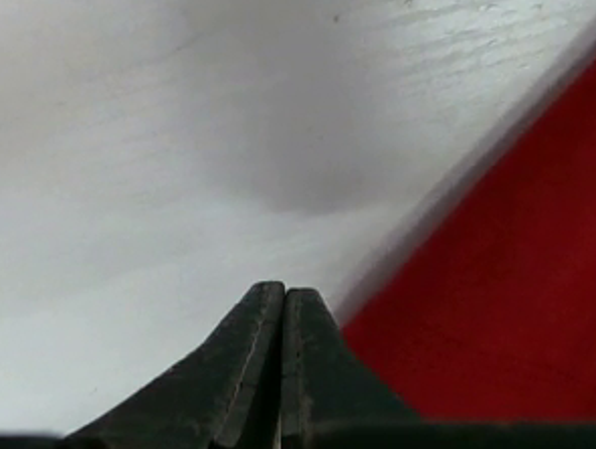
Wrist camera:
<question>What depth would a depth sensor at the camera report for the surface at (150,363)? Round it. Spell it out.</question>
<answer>Nineteen centimetres</answer>
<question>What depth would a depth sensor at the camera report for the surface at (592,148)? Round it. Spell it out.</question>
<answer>Fifteen centimetres</answer>
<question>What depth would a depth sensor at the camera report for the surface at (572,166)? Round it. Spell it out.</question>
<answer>Fifteen centimetres</answer>
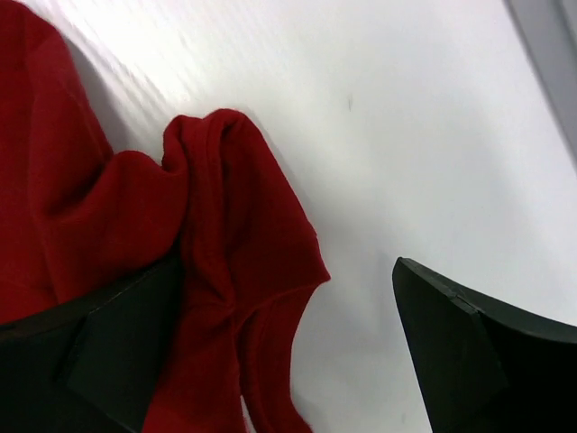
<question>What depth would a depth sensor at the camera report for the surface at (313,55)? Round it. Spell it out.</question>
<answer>Fifteen centimetres</answer>
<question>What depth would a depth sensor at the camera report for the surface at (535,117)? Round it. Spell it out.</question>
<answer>Nineteen centimetres</answer>
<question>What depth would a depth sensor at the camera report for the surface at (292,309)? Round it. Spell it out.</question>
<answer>Fifteen centimetres</answer>
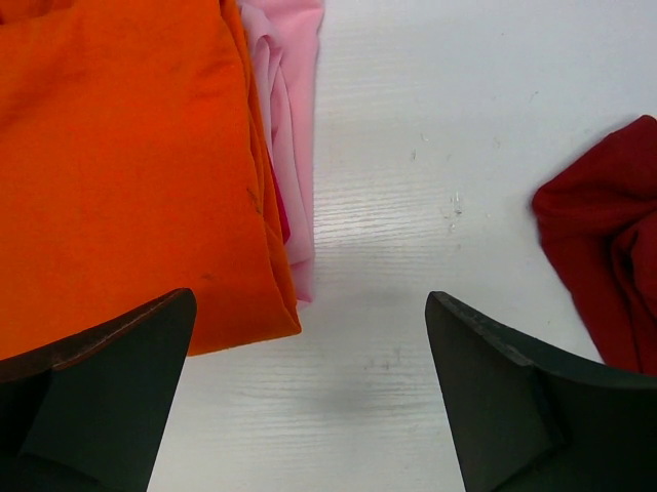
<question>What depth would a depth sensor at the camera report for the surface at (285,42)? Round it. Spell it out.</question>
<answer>Twenty-four centimetres</answer>
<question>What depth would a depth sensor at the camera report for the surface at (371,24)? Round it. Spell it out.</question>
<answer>Twenty-five centimetres</answer>
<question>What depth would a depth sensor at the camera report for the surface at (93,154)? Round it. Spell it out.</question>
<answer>Nineteen centimetres</answer>
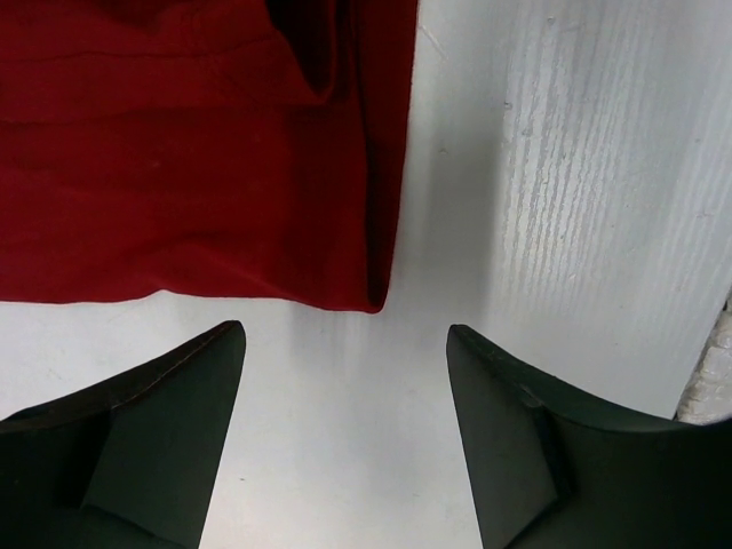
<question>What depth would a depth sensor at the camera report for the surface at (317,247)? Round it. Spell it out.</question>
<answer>Sixteen centimetres</answer>
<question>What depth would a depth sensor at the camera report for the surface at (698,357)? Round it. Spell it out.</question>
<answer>Seventeen centimetres</answer>
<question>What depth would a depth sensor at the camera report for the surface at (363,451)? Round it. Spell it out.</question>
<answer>Twenty-two centimetres</answer>
